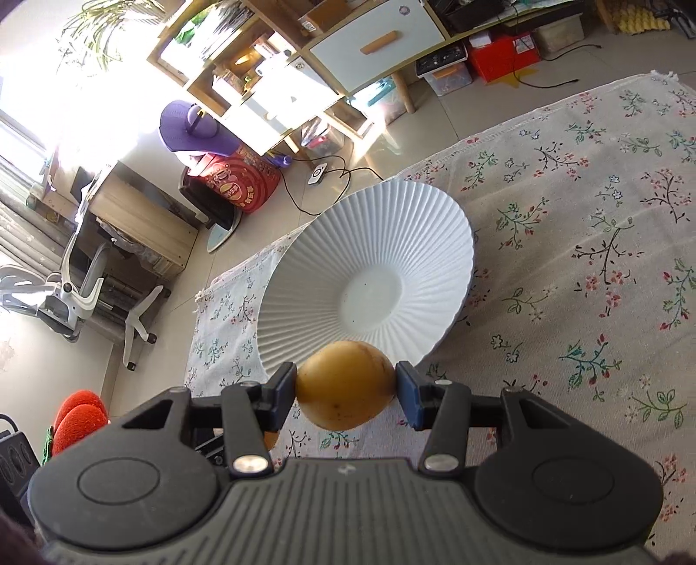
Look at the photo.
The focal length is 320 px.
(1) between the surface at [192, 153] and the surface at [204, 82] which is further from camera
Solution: The surface at [192, 153]
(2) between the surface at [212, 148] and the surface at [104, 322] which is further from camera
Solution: The surface at [104, 322]
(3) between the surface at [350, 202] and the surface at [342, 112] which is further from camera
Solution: The surface at [342, 112]
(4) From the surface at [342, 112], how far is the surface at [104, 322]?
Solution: 1.961m
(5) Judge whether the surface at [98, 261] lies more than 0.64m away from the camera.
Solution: Yes
